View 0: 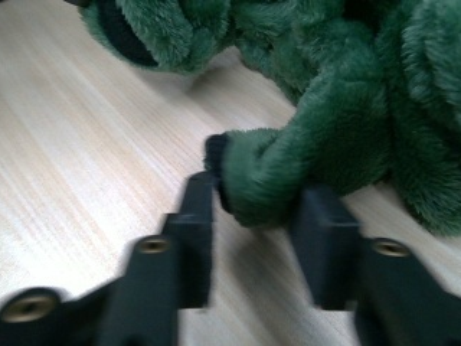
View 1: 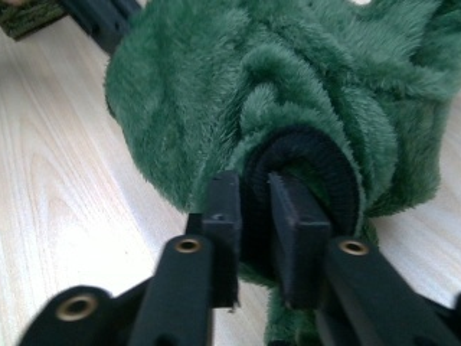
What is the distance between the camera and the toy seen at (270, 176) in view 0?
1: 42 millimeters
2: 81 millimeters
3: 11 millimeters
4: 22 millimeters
2
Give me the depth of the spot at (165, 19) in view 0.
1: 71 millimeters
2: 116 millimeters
2
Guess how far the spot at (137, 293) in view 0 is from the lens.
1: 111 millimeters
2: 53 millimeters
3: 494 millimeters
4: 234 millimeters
2
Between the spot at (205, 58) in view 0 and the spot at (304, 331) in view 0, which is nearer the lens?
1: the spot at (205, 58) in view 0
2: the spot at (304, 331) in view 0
2
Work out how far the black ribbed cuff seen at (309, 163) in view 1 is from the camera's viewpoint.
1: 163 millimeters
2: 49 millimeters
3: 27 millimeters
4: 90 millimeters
4
